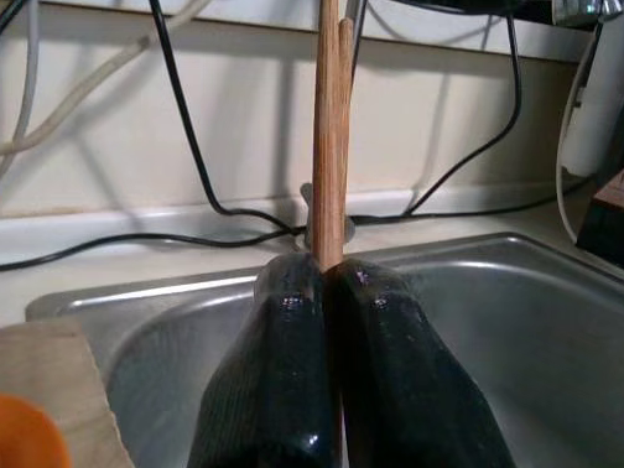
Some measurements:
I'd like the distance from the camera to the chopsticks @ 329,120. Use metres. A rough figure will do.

Approx. 0.12 m.

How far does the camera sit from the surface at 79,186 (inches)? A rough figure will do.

Approx. 16 in.

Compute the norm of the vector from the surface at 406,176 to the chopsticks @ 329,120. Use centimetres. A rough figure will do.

Approx. 50 cm.

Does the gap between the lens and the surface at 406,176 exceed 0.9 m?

No.

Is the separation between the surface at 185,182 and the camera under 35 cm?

No.

